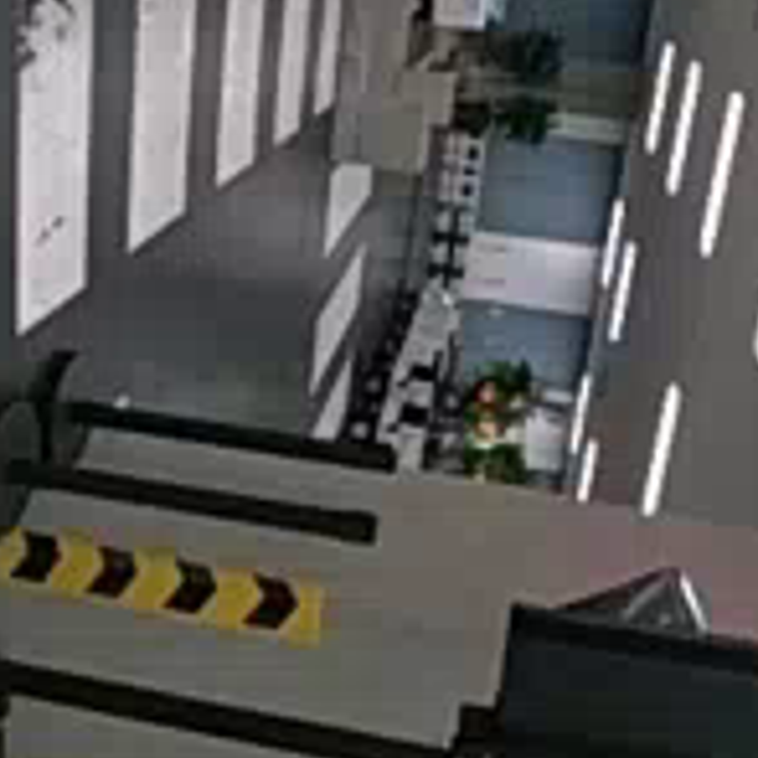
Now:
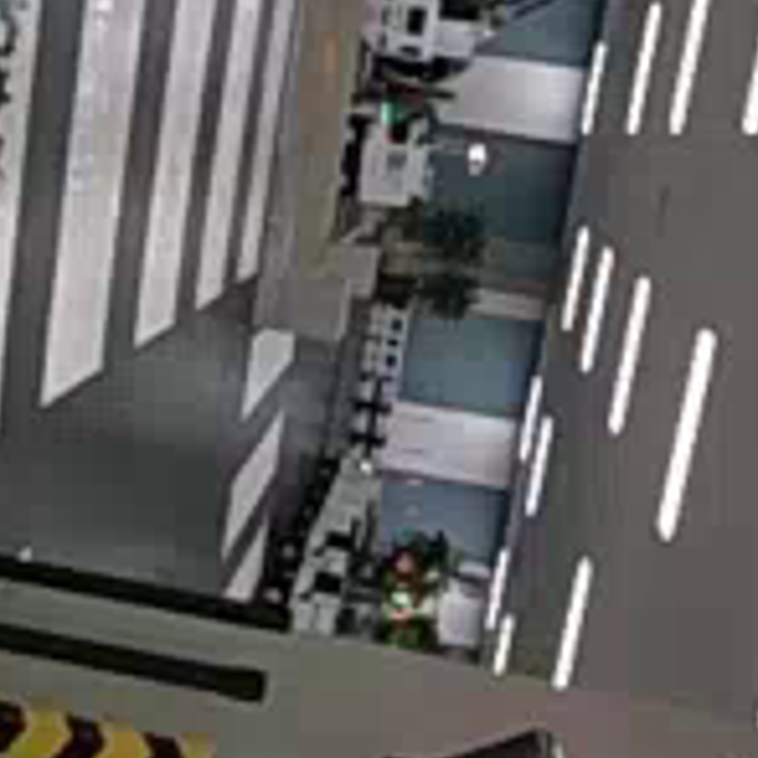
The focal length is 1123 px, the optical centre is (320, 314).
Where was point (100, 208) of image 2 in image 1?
[174, 44]
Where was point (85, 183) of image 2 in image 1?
[156, 16]
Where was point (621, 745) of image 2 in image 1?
[738, 577]
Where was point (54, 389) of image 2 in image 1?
[139, 234]
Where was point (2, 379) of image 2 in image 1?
[87, 225]
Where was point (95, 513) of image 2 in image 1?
[187, 358]
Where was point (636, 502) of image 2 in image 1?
[729, 327]
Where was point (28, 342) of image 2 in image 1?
[111, 187]
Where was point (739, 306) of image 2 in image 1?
out of view
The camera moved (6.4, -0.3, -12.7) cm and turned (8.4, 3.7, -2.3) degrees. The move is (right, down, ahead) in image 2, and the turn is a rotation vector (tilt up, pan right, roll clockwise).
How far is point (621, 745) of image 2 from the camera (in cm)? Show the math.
Match in image 1: (738, 577)
Lens distortion: small
Without the rotation = (738, 577) rotated by (-8.4, -3.7, 2.3) degrees = (660, 766)
Parallax in x = 660 - 621 = 39 px
Pixels from centre = 660 - 320 = 340 px
Depth = (focal length * move right - pixels from centre * move ahead) / parallax = (1123 * 6.4 - 340 * (-12.7)) / 39 = (7187.2 - (-4318)) / 39 = 11505.2 / 39 = 295.0 cm
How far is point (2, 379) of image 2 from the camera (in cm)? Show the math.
Match in image 1: (87, 225)
Lens distortion: small
Without the rotation = (87, 225) rotated by (-8.4, -3.7, 2.3) degrees = (11, 379)
Parallax in x = 11 - 2 = 9 px, too small to triangulate
Depth ≈ 305.8 cm
